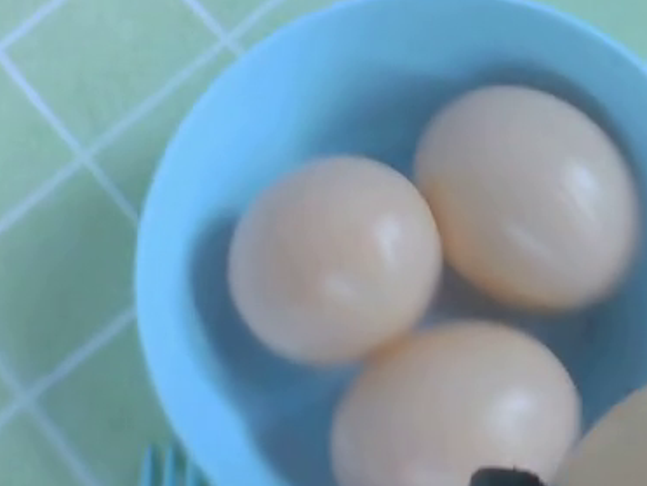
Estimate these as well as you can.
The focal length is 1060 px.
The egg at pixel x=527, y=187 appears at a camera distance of 21.7 centimeters.
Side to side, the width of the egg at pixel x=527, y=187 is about 4.1 centimeters.
